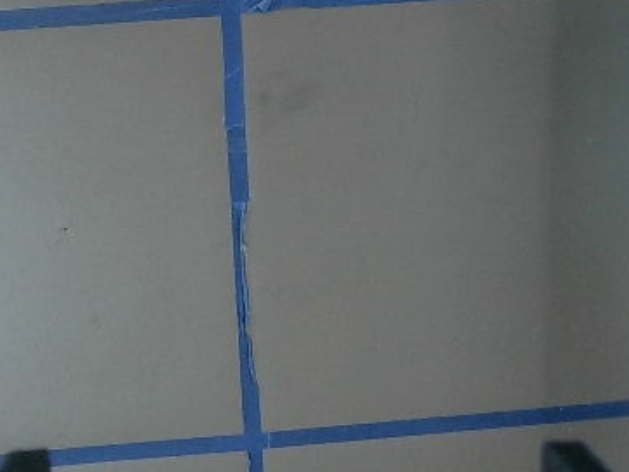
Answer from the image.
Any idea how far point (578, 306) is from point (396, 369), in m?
0.107

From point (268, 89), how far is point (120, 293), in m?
0.136

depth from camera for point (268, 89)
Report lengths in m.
0.412

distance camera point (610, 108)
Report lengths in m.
0.442

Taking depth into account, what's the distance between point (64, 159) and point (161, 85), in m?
0.064

